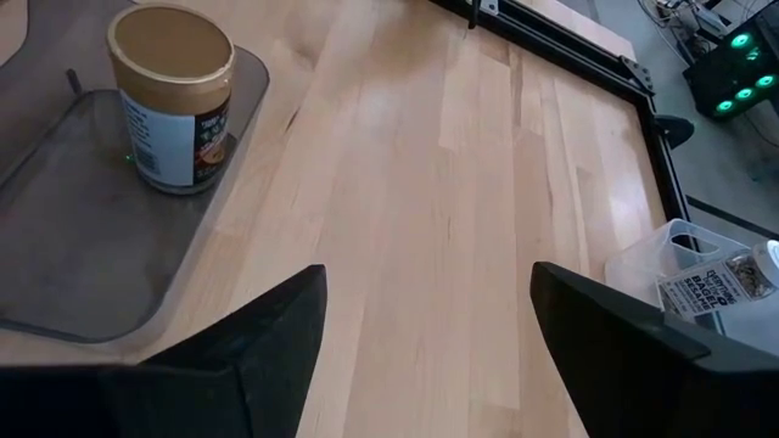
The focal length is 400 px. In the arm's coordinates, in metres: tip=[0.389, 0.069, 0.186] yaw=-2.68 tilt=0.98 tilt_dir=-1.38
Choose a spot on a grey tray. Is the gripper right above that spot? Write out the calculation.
Grey tray: pixel (99, 232)
Where the gripper would land: (299, 388)
Offset right in the picture ≈ -0.141 m
Offset up in the picture ≈ 0.084 m
Picture right, in the arm's axes = (cos(yaw), sin(yaw)) = (cos(-2.68), sin(-2.68)) = (-0.895, -0.445)
Picture up, in the arm's axes = (-sin(yaw), cos(yaw)) = (0.445, -0.895)
Move = offset right × picture right + offset up × picture up = -0.141 × (-0.895, -0.445) + 0.084 × (0.445, -0.895) = (0.164, -0.012) m
New position = tip + move = (0.389, 0.069) + (0.164, -0.012) = (0.553, 0.057) m
Length of the move = √(0.164² + (-0.012)²) = 0.164 m
Lined up (within 0.02 m)? 0.164 ≥ 0.02, so no
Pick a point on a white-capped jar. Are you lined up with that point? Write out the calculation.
White-capped jar: pixel (737, 280)
Where the gripper would land: (299, 388)
Offset right in the picture ≈ 0.383 m
Offset up in the picture ≈ 0.106 m
Picture right, in the arm's axes = (cos(yaw), sin(yaw)) = (cos(-2.68), sin(-2.68)) = (-0.895, -0.445)
Picture up, in the arm's axes = (-sin(yaw), cos(yaw)) = (0.445, -0.895)
Move = offset right × picture right + offset up × picture up = 0.383 × (-0.895, -0.445) + 0.106 × (0.445, -0.895) = (-0.296, -0.265) m
New position = tip + move = (0.389, 0.069) + (-0.296, -0.265) = (0.093, -0.196) m
Length of the move = √((-0.296)² + (-0.265)²) = 0.397 m
Lined up (within 0.02 m)? 0.397 ≥ 0.02, so no
